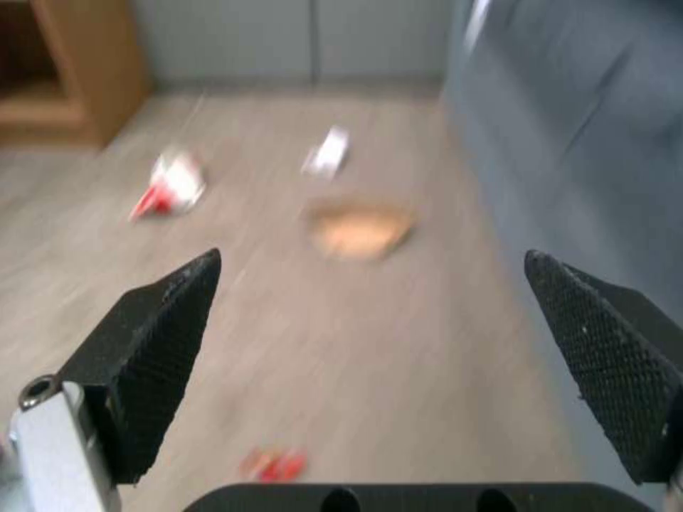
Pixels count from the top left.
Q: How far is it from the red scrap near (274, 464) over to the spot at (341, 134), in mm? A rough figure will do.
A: 629 millimetres
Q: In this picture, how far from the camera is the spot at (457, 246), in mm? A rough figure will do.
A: 613 millimetres
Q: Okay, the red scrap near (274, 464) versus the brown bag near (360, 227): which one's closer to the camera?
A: The red scrap
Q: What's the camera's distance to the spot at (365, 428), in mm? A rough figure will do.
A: 423 millimetres
